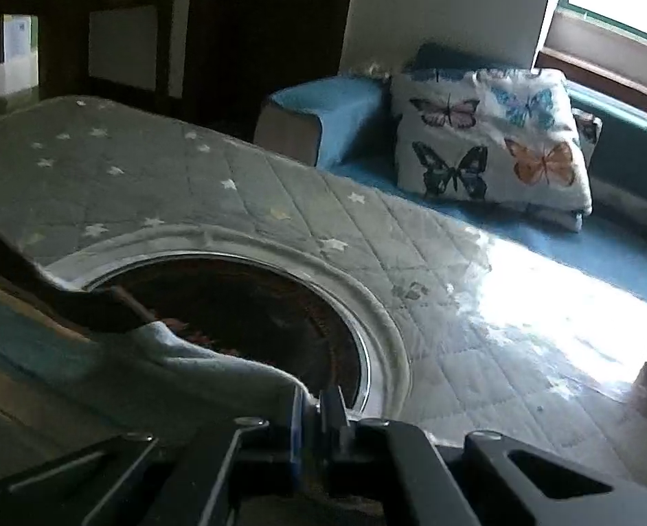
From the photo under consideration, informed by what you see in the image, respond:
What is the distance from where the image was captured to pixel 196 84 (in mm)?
2504

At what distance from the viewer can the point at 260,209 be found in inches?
21.19

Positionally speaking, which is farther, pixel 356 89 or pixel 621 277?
pixel 356 89

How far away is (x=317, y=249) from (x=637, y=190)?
60.58 inches

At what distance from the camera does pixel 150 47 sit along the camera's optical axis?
97.43 inches

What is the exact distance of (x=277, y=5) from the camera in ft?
7.42

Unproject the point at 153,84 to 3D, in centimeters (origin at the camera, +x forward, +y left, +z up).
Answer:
(256.8, 91.8, 97.8)

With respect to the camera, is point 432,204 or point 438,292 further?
point 432,204

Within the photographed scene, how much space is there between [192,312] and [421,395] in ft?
0.61

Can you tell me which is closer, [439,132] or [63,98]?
[63,98]

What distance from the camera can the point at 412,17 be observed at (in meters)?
1.85

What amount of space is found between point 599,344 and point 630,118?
1473mm

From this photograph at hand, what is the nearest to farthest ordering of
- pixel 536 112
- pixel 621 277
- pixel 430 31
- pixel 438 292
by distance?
pixel 438 292 < pixel 621 277 < pixel 536 112 < pixel 430 31

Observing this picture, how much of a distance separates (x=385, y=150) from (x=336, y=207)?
113.6 centimetres

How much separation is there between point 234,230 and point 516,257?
0.995 ft

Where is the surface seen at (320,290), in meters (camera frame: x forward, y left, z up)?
(0.438, 0.003, -0.024)

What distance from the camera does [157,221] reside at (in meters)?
0.49

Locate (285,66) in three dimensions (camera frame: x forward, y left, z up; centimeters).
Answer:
(234.5, 18.0, 94.9)

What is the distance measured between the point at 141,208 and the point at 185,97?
228.1 cm

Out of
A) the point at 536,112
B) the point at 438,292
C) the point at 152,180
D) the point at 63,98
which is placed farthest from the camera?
the point at 536,112

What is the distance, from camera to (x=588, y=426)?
340 mm

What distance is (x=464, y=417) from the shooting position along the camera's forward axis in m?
0.34

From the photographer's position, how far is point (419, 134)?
148.8 cm
